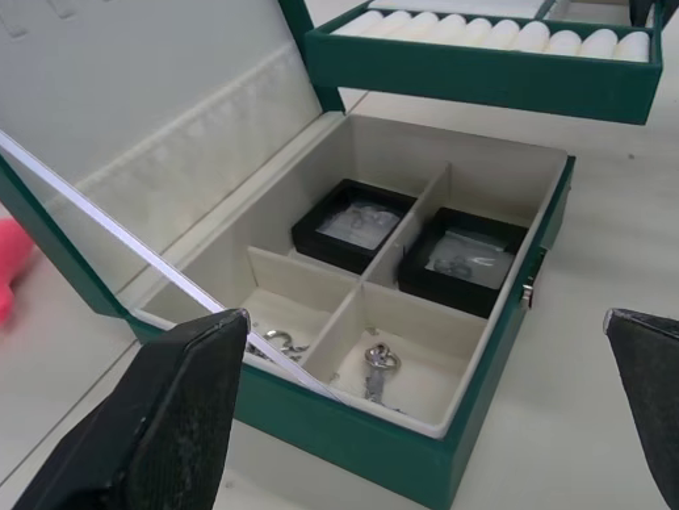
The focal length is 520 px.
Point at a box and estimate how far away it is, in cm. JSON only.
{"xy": [587, 0], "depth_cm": 36.7}
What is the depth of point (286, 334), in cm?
30.1
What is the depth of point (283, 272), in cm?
30.8
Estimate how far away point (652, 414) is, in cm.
8.3
